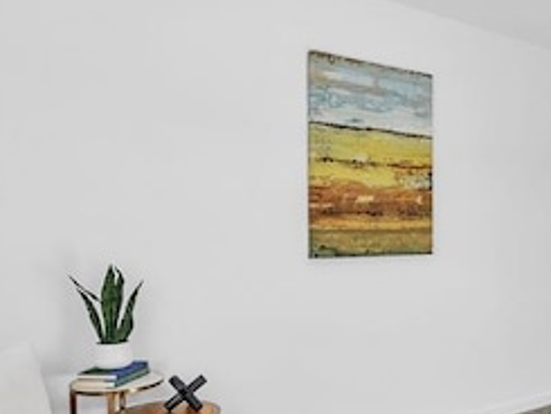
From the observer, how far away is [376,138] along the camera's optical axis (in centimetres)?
335

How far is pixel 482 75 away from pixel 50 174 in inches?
97.0

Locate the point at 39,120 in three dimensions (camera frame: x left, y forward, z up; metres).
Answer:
(0.85, 2.69, 0.32)

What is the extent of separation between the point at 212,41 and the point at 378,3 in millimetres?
991

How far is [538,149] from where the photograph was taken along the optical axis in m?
3.98

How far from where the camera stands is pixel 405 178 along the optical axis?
135 inches

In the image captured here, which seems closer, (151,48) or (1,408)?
(1,408)

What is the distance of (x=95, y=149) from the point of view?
2755mm

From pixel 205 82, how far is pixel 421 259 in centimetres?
149

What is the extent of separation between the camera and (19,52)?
105 inches

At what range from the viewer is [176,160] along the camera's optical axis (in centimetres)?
289

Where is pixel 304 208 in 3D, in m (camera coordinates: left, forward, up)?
(-0.17, 3.14, -0.01)

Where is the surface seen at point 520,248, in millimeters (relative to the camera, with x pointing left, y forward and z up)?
(-1598, 3860, -268)

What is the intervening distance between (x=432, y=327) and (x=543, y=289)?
3.28 feet

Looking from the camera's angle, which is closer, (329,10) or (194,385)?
(194,385)

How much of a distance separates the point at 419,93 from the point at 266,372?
5.64 feet

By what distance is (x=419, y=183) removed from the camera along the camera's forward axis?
3.47 metres

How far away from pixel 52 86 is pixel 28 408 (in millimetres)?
1252

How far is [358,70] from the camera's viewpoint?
332 cm

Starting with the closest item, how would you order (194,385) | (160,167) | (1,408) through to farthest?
(1,408)
(194,385)
(160,167)

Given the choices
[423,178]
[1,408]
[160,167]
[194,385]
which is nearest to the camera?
[1,408]

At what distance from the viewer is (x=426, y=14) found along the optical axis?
11.7 ft
